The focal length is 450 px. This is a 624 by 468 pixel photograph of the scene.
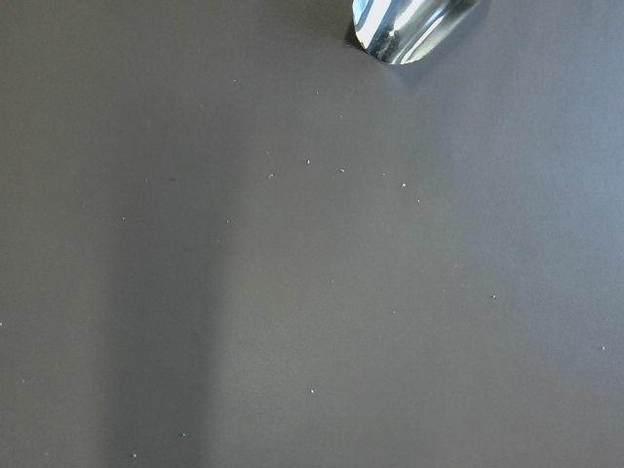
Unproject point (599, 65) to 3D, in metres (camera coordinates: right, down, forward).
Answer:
(0.238, -0.139, 0.373)

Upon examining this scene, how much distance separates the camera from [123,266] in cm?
36.7

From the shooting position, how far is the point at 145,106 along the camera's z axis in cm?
35.9

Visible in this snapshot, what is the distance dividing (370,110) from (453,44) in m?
0.086

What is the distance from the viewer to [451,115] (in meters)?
0.371

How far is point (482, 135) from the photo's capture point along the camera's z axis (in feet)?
1.224

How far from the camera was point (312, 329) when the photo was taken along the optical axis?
14.88 inches

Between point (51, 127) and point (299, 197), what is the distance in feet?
0.671

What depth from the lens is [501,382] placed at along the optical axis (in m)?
0.389

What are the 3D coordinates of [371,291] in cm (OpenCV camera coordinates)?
(4.9, 4.9, 37.8)

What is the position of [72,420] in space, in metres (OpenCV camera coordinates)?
(-0.200, 0.157, 0.374)

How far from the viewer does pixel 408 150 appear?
0.371 meters

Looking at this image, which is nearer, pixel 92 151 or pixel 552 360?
pixel 92 151

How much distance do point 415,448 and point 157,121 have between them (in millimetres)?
350

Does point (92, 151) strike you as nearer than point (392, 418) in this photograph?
Yes

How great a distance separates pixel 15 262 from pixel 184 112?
18.3 centimetres

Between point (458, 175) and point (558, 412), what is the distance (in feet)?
0.741

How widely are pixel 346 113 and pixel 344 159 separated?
0.037m

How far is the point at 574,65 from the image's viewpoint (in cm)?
37.2

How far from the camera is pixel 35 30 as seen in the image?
1.151 ft
